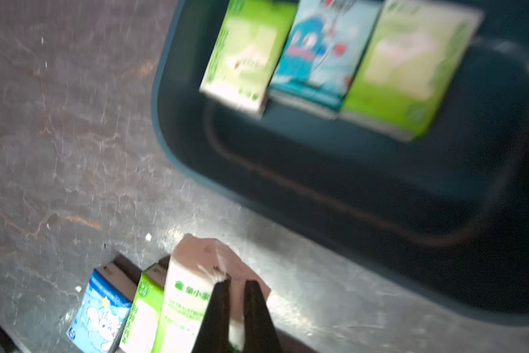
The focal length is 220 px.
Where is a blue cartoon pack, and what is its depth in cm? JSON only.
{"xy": [336, 17], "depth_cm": 14.9}
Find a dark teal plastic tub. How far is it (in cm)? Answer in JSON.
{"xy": [440, 210], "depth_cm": 15.8}
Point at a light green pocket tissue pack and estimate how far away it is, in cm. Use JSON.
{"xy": [424, 31], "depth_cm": 13.5}
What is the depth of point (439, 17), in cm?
13.4
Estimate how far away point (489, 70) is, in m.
0.149
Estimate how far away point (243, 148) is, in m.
0.197
